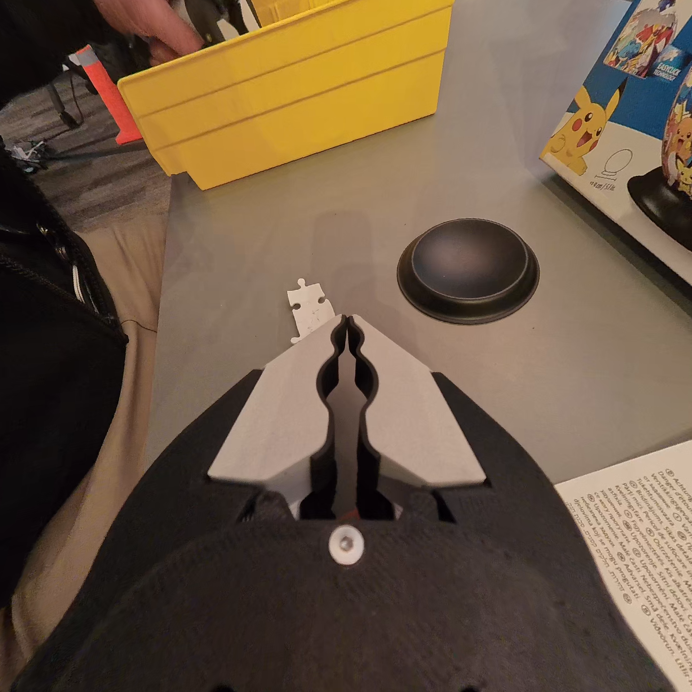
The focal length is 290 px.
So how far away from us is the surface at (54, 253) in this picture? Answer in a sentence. The surface at (54, 253) sits about 223 millimetres away.
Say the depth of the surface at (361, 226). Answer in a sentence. That's 245 millimetres.
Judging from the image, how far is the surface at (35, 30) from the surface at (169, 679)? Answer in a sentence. It comes to 478 millimetres.
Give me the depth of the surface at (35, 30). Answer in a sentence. The depth is 265 millimetres.
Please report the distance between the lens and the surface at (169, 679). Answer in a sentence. I'd say 37 millimetres.
